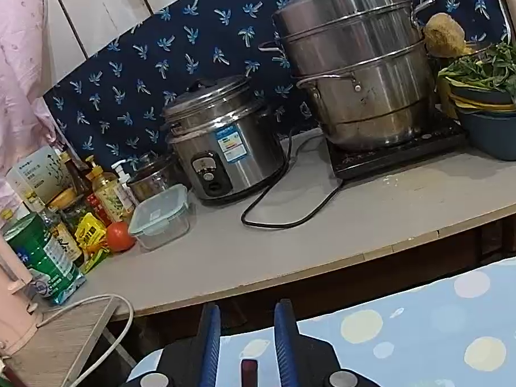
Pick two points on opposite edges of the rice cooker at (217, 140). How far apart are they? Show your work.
Physical span ≈ 23.5 cm
Edges: (179, 160), (270, 113)
Span in pixels = √((270 - 179)² + (160 - 113)²) = 102 px
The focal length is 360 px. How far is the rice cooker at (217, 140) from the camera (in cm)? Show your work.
Depth = focal length · physical span / span in pixels = 360 · 23.5 / 102 = 82.9 cm
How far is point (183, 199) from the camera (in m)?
0.80
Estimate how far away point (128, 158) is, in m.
1.16
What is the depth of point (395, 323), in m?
0.40
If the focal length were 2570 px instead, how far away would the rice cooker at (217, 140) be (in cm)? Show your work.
Depth = focal length · physical span / span in pixels = 2570 · 23.5 / 102 = 592.1 cm
